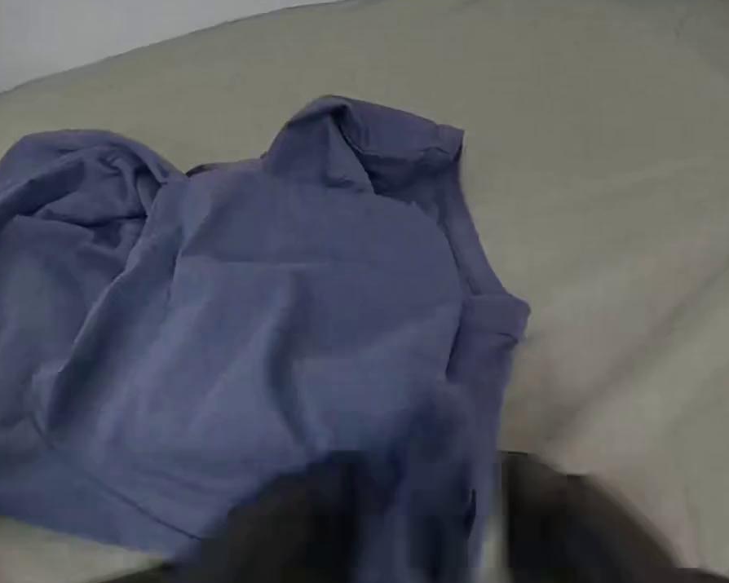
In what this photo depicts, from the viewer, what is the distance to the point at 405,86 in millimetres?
405

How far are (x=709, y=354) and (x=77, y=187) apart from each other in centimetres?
41.4

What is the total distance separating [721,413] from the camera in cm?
14.8

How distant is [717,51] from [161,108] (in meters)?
0.664

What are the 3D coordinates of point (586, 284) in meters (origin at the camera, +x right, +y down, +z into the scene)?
(0.107, -0.002, 0.206)

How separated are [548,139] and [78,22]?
1222 millimetres

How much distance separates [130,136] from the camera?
45.6 centimetres

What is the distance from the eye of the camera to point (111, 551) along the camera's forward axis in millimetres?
156

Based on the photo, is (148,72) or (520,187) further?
(148,72)

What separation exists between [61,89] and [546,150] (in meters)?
0.990

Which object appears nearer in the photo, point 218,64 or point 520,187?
point 520,187

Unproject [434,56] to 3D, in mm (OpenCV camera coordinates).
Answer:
(70, -256, 457)

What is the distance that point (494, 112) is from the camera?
0.337 metres

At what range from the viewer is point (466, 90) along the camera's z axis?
375mm

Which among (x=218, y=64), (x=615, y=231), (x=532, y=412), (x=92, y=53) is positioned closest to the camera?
(x=532, y=412)

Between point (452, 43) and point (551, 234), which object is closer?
point (551, 234)

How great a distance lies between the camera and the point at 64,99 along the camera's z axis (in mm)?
710

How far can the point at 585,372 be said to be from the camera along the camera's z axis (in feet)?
0.579

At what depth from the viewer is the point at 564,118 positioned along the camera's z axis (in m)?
0.313

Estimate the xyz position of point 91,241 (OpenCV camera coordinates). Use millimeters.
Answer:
(-174, -28, 262)

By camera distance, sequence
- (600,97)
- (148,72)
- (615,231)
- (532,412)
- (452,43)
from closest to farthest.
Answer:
1. (532,412)
2. (615,231)
3. (600,97)
4. (452,43)
5. (148,72)

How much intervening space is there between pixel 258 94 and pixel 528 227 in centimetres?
34.9

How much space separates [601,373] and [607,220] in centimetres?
10.1
